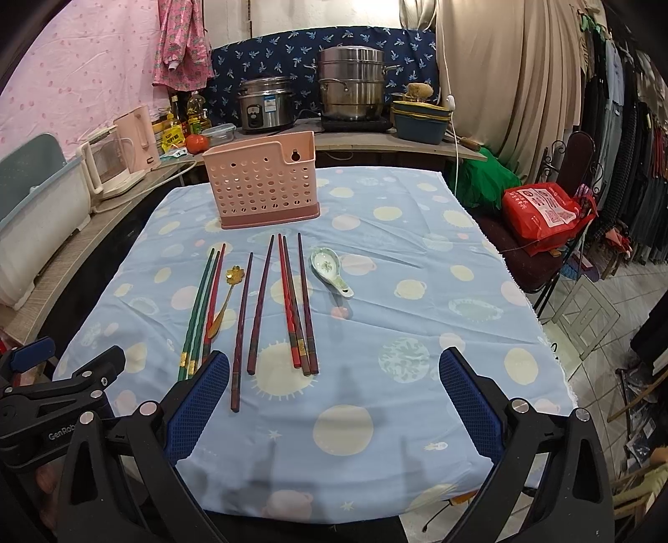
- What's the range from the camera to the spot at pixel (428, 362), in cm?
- Approximately 24.0 cm.
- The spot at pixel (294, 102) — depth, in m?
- Looks like 1.131 m.
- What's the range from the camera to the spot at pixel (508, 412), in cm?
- That's 6.3 cm.
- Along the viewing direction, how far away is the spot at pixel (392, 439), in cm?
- I'd estimate 18.8 cm.
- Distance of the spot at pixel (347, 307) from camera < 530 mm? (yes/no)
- yes
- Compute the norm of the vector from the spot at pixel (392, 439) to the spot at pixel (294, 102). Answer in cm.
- Best guess: 146.2 cm.
